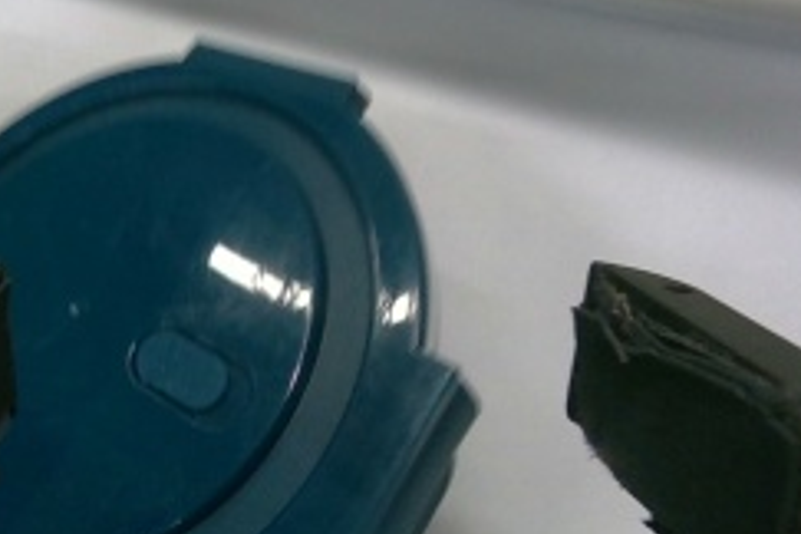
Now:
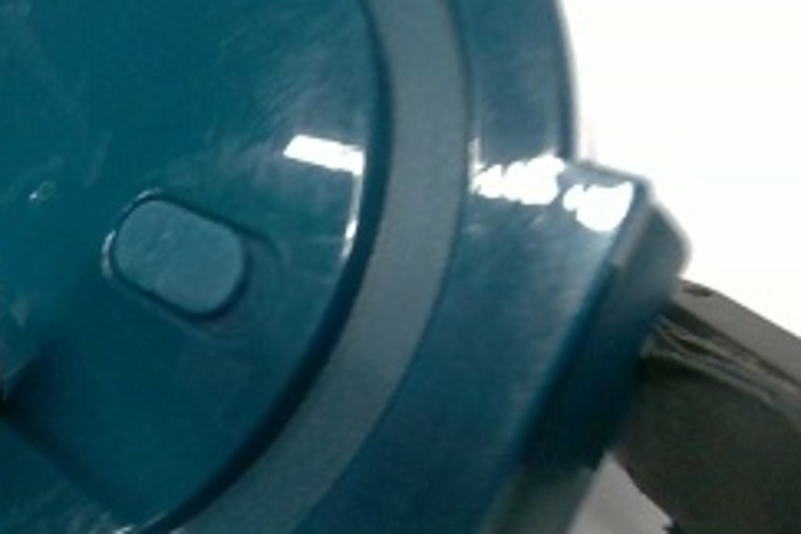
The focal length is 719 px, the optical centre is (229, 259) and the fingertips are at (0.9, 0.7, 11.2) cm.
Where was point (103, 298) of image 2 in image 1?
[119, 385]
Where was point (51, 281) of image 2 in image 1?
[83, 373]
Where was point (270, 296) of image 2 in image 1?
[243, 403]
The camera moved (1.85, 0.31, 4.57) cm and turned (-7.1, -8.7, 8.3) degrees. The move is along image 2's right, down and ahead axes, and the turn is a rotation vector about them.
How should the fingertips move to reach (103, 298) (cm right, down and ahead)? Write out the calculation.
Same point in image 1: (119, 385)
Lens distortion: small
Without the rotation = (119, 385) rotated by (7.1, 8.7, -8.3) degrees = (242, 300)
Shift in x = 242 - 103 = 139 px
Pixels from centre = 242 - 229 = 13 px
Depth = (focal length * move right - pixels from centre * move ahead) / shift = (719 * 1.85 - 13 * 4.57) / 139 = (1330.15 - 59.41) / 139 = 1270.74 / 139 = 9.1 cm
Right of the camera = (x - centre x) * depth / focal length = (103 - 229) * 9.1 / 719 = -1.6 cm
Down from the camera = (y - centre y) * depth / focal length = (298 - 259) * 9.1 / 719 = 0.5 cm
From the fingertips = (right, down, depth) - fingertips = (-1.6, 0.5, 9.1) - (0.9, 0.7, 11.2) = (-2.5, -0.2, -2.1) cm
Would closing now pinch that exact spot? maybe
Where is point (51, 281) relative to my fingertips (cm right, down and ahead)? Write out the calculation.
Same point in image 1: (83, 373)
Lens distortion: small
Without the rotation = (83, 373) rotated by (7.1, 8.7, -8.3) degrees = (206, 293)
Shift in x = 206 - 51 = 155 px
Pixels from centre = 206 - 229 = -23 px
Depth = (focal length * move right - pixels from centre * move ahead) / shift = (719 * 1.85 - (-23) * 4.57) / 155 = (1330.15 - (-105.11)) / 155 = 1435.26 / 155 = 9.3 cm
Right of the camera = (x - centre x) * depth / focal length = (51 - 229) * 9.3 / 719 = -2.3 cm
Down from the camera = (y - centre y) * depth / focal length = (281 - 259) * 9.3 / 719 = 0.3 cm
From the fingertips = (right, down, depth) - fingertips = (-2.3, 0.3, 9.3) - (0.9, 0.7, 11.2) = (-3.2, -0.4, -1.9) cm
Would closing now pinch that exact spot? maybe
